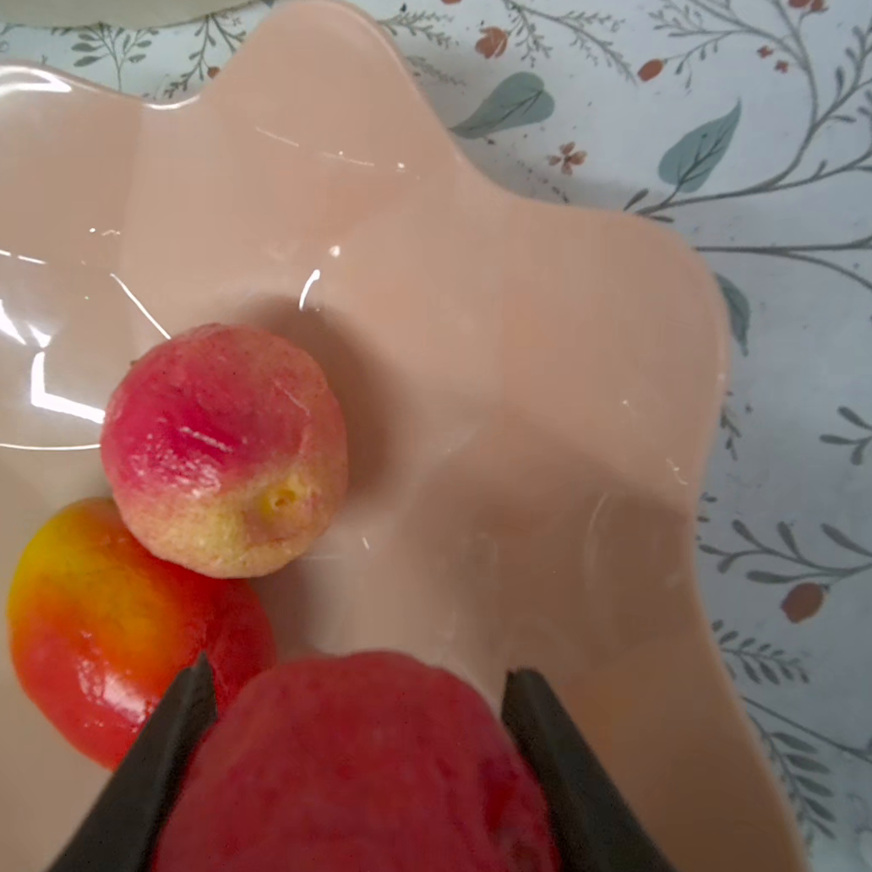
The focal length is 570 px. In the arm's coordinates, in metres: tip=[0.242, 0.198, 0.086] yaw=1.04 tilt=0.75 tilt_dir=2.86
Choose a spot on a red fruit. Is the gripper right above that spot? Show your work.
Red fruit: at (347, 764)
Going straight down, the gripper lands at: (364, 707)
Error right in the image ≈ 0.006 m (measured parallel to the ground, though from here the point appears left of the landing spot)
Error up in the image ≈ 0.002 m
Image right, in the arm's axes = (cos(yaw), sin(yaw)) = (cos(1.04), sin(1.04)) = (0.506, 0.862)
Image up, in the arm's axes = (-sin(yaw), cos(yaw)) = (-0.862, 0.506)
Move = error right * image right + error up * image up = 0.006 * (0.506, 0.862) + 0.002 * (-0.862, 0.506) = (0.001, 0.006) m
Target = tip + move = (0.242, 0.198) + (0.001, 0.006) = (0.243, 0.204) m
Distance to move = sqrt(0.001^2 + 0.006^2) = 0.006 m
Lined up (within 0.02 m)? 0.006 < 0.02, so yes
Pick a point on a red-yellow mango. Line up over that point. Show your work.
Red-yellow mango: at (118, 625)
Going straight down, the gripper lands at: (364, 707)
Error right in the image ≈ -0.066 m
Error up in the image ≈ 0.006 m
Image right, in the arm's axes = (cos(yaw), sin(yaw)) = (cos(1.04), sin(1.04)) = (0.506, 0.862)
Image up, in the arm's axes = (-sin(yaw), cos(yaw)) = (-0.862, 0.506)
Move = error right * image right + error up * image up = -0.066 * (0.506, 0.862) + 0.006 * (-0.862, 0.506) = (-0.039, -0.054) m
Target = tip + move = (0.242, 0.198) + (-0.039, -0.054) = (0.203, 0.144) m
Distance to move = sqrt((-0.039)^2 + (-0.054)^2) = 0.067 m
Lined up before moving (within 0.02 m)? 0.067 >= 0.02, so no
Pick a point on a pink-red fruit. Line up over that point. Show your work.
Pink-red fruit: at (225, 449)
Going straight down, the gripper lands at: (364, 707)
Error right in the image ≈ -0.035 m
Error up in the image ≈ 0.043 m
Image right, in the arm's axes = (cos(yaw), sin(yaw)) = (cos(1.04), sin(1.04)) = (0.506, 0.862)
Image up, in the arm's axes = (-sin(yaw), cos(yaw)) = (-0.862, 0.506)
Move = error right * image right + error up * image up = -0.035 * (0.506, 0.862) + 0.043 * (-0.862, 0.506) = (-0.055, -0.008) m
Target = tip + move = (0.242, 0.198) + (-0.055, -0.008) = (0.187, 0.190) m
Distance to move = sqrt((-0.055)^2 + (-0.008)^2) = 0.056 m
Lined up before moving (within 0.02 m)? 0.056 >= 0.02, so no
